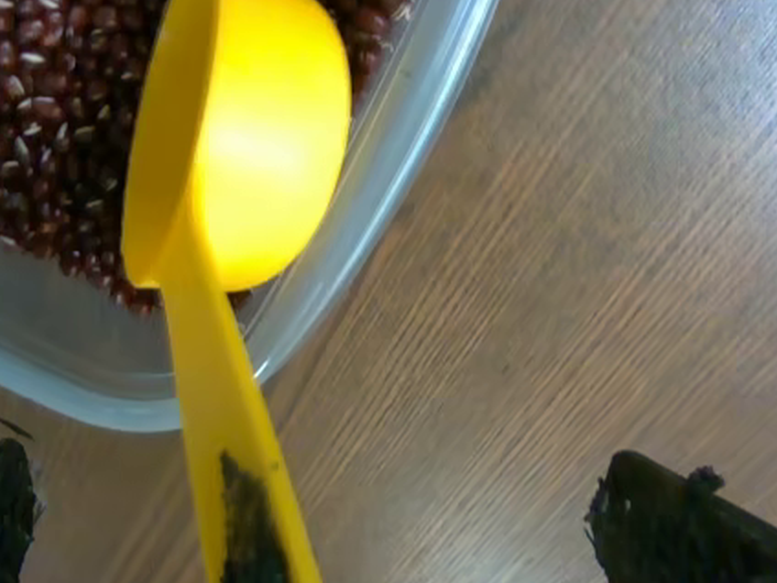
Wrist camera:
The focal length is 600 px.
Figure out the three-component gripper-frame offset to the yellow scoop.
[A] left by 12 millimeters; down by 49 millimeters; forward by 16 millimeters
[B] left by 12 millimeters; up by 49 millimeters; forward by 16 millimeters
B
